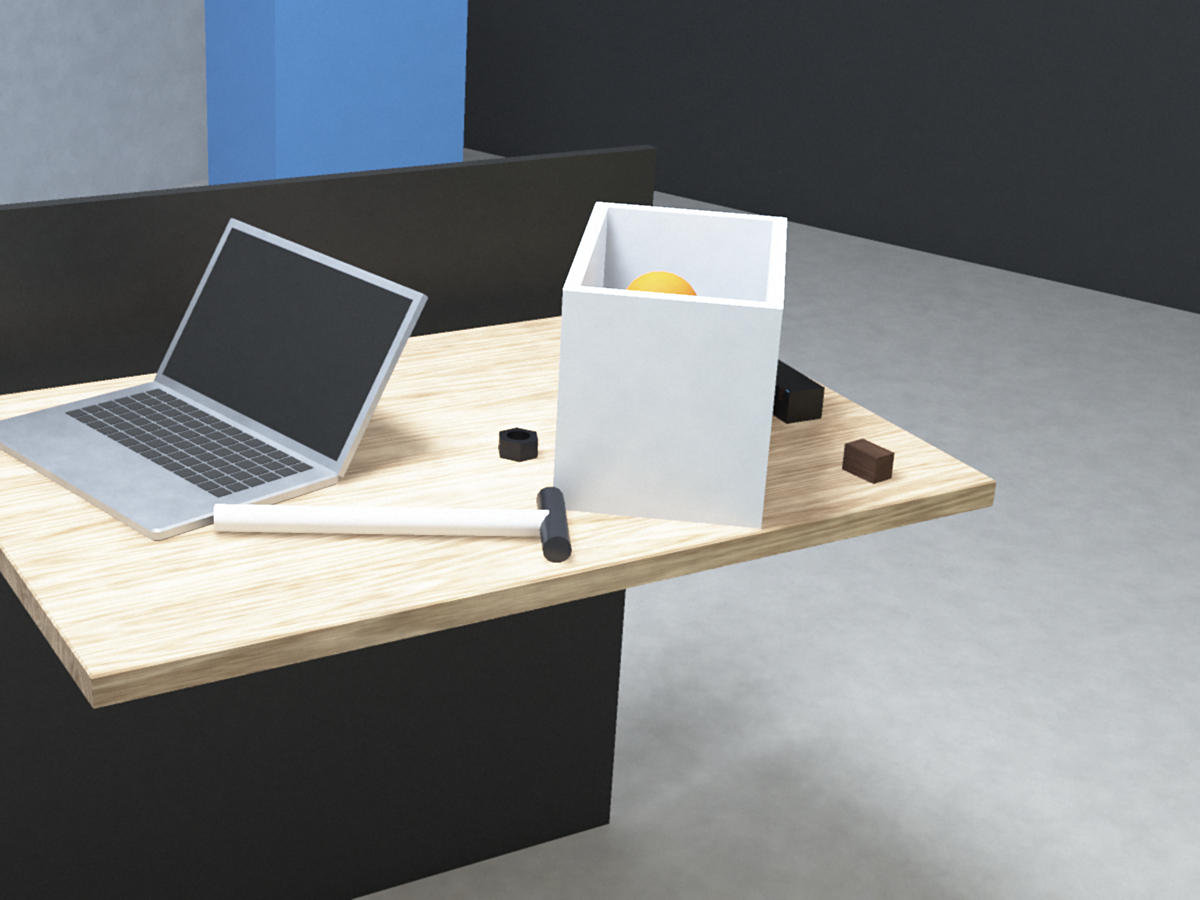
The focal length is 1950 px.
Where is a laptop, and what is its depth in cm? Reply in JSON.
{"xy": [234, 392], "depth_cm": 199.6}
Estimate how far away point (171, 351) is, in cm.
207.2
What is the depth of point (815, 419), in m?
2.112
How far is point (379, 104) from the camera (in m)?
4.257
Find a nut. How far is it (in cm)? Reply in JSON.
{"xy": [518, 444], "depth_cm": 195.2}
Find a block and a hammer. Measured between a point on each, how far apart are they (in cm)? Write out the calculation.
Block: pixel (868, 461), depth ≈ 195.8 cm
Hammer: pixel (410, 521), depth ≈ 177.4 cm
Difference in the image plane ≈ 44.5 cm
Depth difference = 195.8 − 177.4 = 18.4 cm
Total distance = √(difference in the image plane² + depth difference²) = √(44.5² + 18.4²) = 48.2 cm
